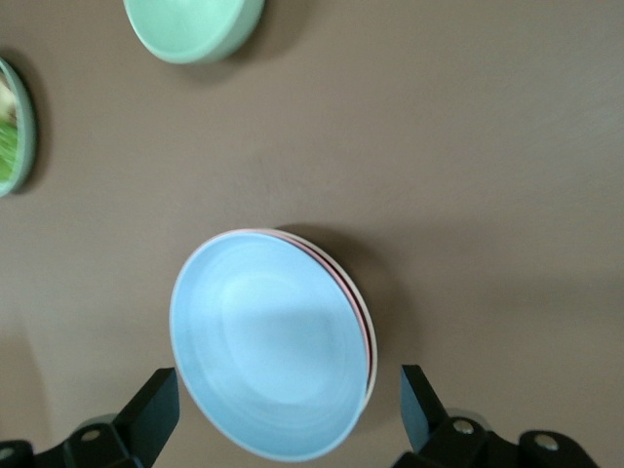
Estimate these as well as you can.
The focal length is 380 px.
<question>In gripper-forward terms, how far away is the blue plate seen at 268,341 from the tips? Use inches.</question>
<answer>7.0</answer>
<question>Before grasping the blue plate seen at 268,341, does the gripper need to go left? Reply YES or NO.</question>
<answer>YES</answer>
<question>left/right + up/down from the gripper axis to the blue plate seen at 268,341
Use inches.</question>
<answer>left by 1.2; down by 2.3</answer>
